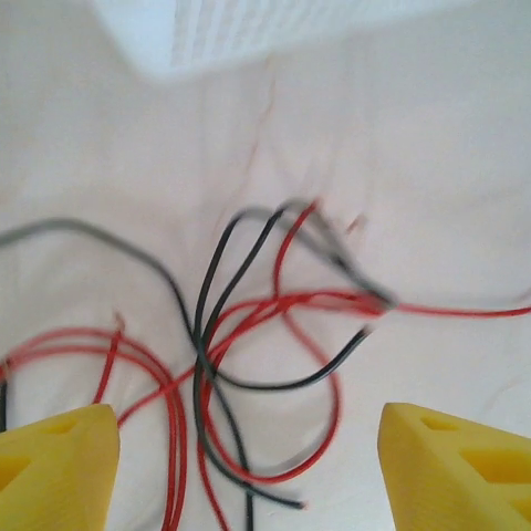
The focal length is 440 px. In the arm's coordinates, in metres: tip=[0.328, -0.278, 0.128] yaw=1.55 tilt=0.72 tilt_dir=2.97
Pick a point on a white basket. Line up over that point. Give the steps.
White basket: pixel (169, 38)
Spot straight below the gripper: (215, 401)
Error right in the picture ≈ -0.024 m
Error up in the picture ≈ 0.153 m
Picture right, in the arm's axes = (cos(yaw), sin(yaw)) = (cos(1.55), sin(1.55)) = (0.021, 1.000)
Picture up, in the arm's axes = (-sin(yaw), cos(yaw)) = (-1.000, 0.021)
Move = error right * picture right + error up * picture up = -0.024 * (0.021, 1.000) + 0.153 * (-1.000, 0.021) = (-0.154, -0.021) m
Goal = tip + move = (0.328, -0.278) + (-0.154, -0.021) = (0.174, -0.299) m
Length of the move = sqrt((-0.154)^2 + (-0.021)^2) = 0.155 m
Lined up to begin with (within 0.02 m)? 0.155 >= 0.02, so no
